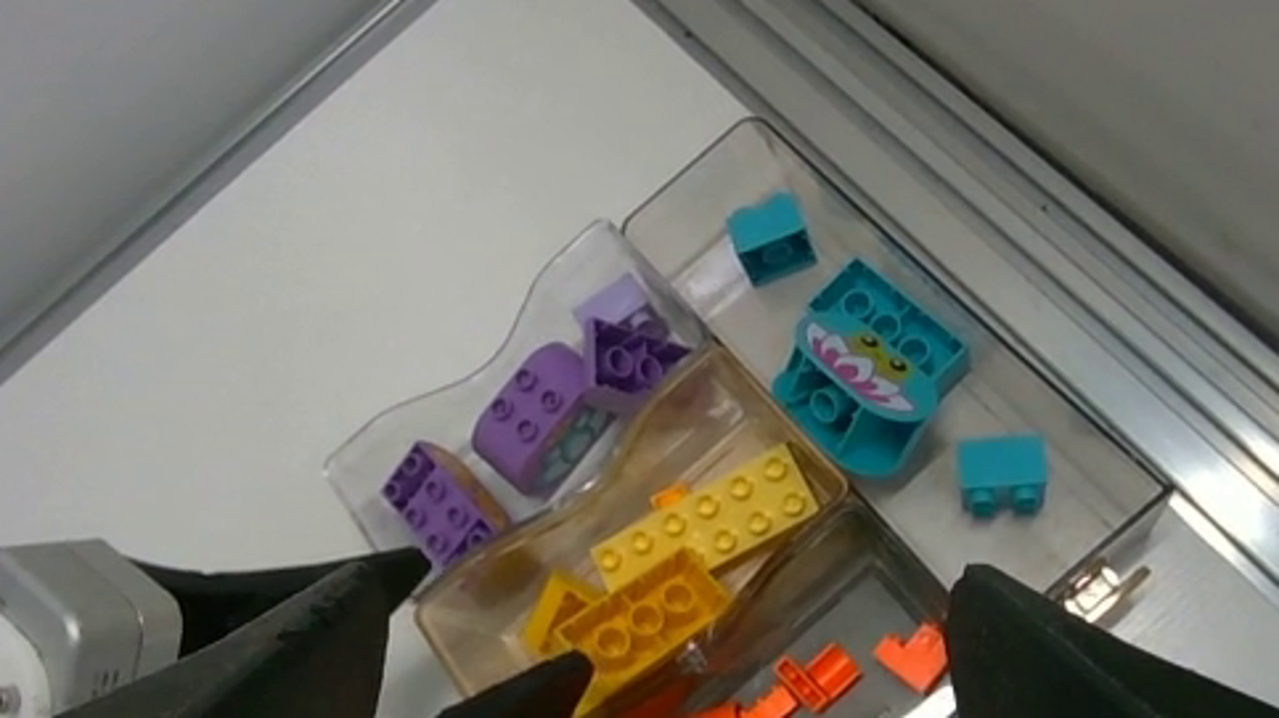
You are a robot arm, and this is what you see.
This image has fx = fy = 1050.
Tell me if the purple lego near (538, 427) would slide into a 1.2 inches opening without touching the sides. No
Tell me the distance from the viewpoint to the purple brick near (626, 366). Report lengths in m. 0.433 metres
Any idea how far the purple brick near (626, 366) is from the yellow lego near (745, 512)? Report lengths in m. 0.078 metres
